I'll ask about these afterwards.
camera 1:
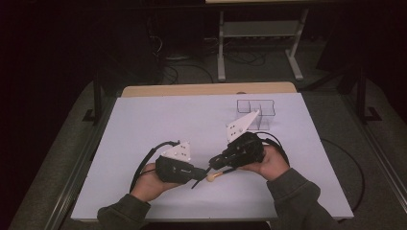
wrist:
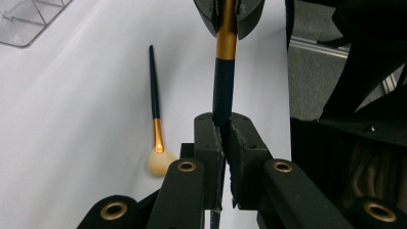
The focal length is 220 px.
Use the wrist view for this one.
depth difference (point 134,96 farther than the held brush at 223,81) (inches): 5.3
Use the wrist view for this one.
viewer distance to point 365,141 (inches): 12.5
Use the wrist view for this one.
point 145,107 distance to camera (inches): 8.9
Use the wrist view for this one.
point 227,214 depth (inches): 7.1
